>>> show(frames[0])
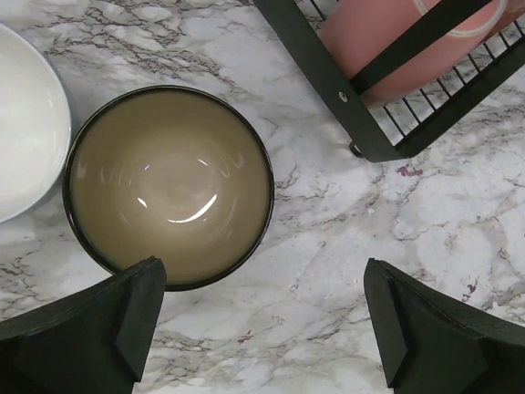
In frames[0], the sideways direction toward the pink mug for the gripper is right.
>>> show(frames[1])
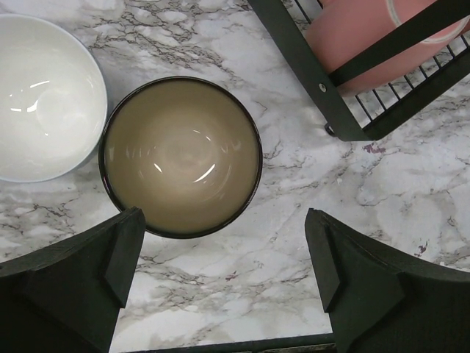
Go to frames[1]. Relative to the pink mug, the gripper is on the left.
